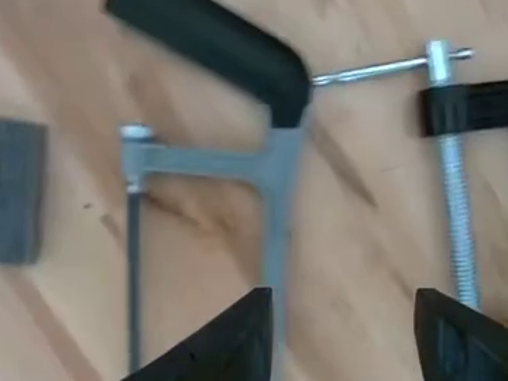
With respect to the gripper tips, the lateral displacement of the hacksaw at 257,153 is 3cm left.
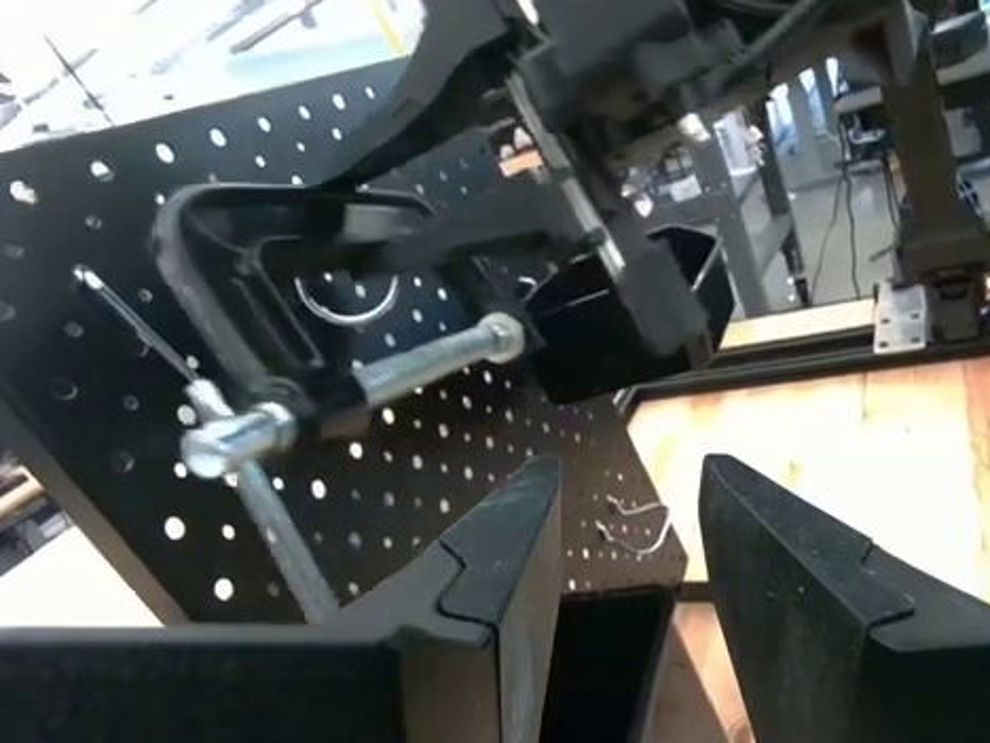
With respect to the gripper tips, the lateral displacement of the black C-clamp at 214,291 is 10cm left.
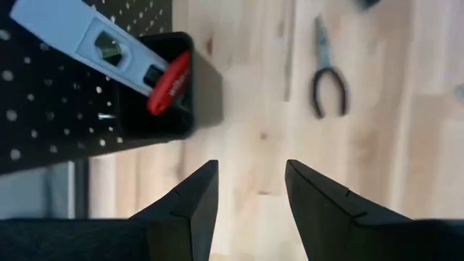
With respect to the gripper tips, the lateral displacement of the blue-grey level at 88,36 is 12cm left.
